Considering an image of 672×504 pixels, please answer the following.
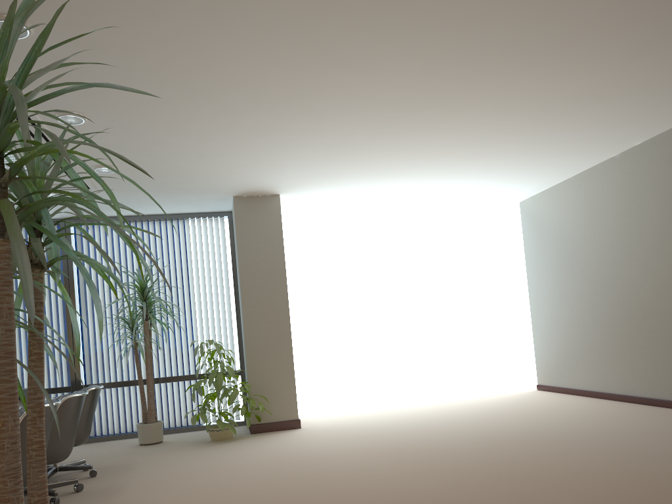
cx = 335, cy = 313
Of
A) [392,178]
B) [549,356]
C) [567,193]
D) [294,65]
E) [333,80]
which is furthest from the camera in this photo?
[549,356]

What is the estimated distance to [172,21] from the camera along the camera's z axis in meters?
3.37

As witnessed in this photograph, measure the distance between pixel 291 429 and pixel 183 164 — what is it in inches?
137

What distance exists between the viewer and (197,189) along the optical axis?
22.9 feet

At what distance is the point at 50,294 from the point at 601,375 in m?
7.49

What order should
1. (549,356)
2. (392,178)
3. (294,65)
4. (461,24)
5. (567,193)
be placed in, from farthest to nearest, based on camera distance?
(549,356), (567,193), (392,178), (294,65), (461,24)

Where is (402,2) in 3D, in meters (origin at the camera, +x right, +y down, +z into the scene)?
(0.39, -1.82, 3.38)

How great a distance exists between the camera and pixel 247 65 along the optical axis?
399cm

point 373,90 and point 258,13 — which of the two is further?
point 373,90

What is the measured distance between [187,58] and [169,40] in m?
0.24

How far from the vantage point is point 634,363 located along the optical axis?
705 cm

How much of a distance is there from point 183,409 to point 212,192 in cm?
304

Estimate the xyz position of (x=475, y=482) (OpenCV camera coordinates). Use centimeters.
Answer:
(100, 121, 415)

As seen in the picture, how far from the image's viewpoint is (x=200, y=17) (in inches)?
132

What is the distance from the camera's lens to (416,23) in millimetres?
3628

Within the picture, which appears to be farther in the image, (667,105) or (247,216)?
(247,216)

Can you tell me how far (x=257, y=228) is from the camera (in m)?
7.47

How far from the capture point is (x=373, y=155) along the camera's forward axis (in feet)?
20.5

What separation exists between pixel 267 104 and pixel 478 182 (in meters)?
4.04

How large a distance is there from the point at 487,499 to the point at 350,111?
10.8 ft

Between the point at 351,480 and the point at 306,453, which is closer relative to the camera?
the point at 351,480

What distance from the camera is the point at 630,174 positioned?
22.5 ft

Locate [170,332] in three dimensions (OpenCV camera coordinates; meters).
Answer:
(-2.33, 0.26, 8.12)
